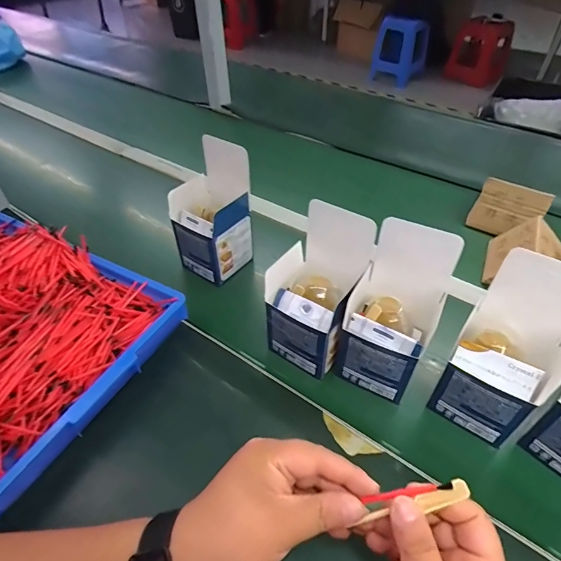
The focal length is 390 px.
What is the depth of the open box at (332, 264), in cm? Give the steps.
Edge pixels: (340, 207), (284, 359)
Real size ≈ 18.5 cm
Size in the image = √((340 − 284)² + (359 − 207)²) = 162 px
Depth = focal length × real size / size in the image = 390 × 18.5 / 162 = 44.5 cm
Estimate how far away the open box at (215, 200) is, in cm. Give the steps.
Edge pixels: (207, 134), (213, 283)
Real size ≈ 21.5 cm
Size in the image = √((213 − 207)² + (283 − 134)²) = 149 px
Depth = focal length × real size / size in the image = 390 × 21.5 / 149 = 56.3 cm
